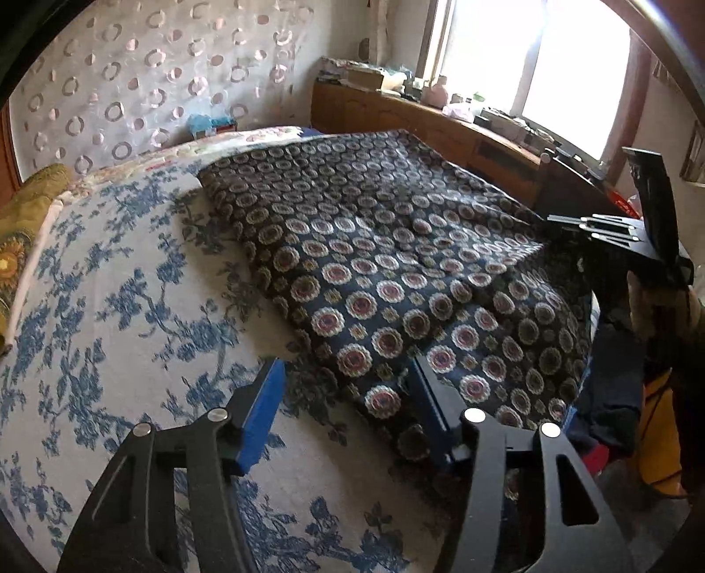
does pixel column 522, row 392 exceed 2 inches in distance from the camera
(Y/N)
Y
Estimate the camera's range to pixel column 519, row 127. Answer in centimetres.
103.2 centimetres
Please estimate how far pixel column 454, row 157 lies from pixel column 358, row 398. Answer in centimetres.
139.9 centimetres
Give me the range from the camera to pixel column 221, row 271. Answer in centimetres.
16.1 centimetres
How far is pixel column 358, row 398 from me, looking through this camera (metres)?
0.112 metres
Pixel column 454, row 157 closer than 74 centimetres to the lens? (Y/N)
N
